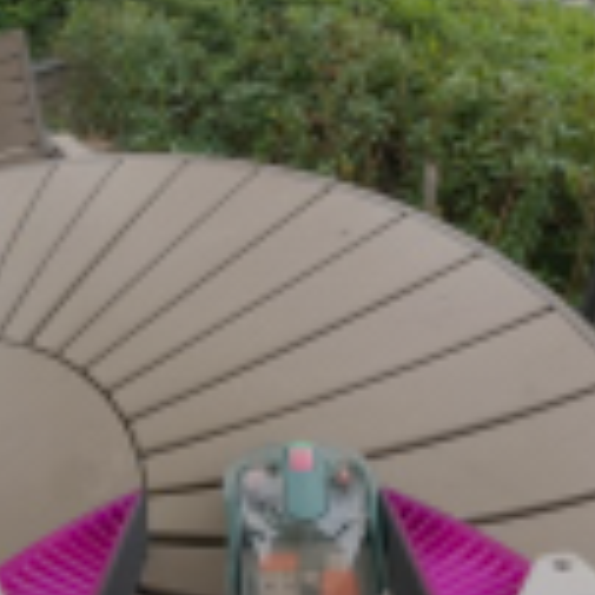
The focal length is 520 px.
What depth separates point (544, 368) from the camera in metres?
0.277

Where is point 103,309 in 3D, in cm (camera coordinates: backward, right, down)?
(-30.1, -11.9, 0.7)

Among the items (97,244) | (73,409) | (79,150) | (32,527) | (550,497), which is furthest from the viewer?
(79,150)

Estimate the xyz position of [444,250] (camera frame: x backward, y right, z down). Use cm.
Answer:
(-37.1, 10.9, -3.5)

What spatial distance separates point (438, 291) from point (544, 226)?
120.8 cm

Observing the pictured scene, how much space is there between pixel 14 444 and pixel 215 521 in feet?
0.354

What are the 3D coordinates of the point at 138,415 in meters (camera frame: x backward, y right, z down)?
(-0.239, -0.077, 0.058)

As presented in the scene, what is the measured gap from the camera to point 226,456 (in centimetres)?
22.4

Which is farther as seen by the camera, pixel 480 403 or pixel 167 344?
pixel 167 344

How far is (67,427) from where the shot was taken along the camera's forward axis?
0.756 feet

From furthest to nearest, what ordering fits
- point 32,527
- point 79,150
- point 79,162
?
point 79,150, point 79,162, point 32,527

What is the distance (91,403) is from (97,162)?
32.3cm

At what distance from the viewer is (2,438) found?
21.9 centimetres

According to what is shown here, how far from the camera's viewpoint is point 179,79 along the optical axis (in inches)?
85.01

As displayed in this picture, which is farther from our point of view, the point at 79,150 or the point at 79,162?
the point at 79,150

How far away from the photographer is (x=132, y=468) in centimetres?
21.5

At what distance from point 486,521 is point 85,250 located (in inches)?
12.22

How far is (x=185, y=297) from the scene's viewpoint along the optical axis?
314mm

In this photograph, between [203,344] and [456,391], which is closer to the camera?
[456,391]

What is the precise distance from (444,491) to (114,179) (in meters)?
0.384

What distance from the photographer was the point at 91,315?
297mm

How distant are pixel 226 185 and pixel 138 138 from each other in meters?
1.962

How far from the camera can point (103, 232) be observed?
37.3cm
